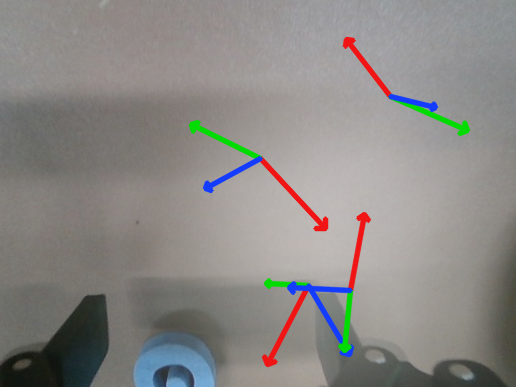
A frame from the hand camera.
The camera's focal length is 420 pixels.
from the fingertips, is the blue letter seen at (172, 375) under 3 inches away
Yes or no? yes
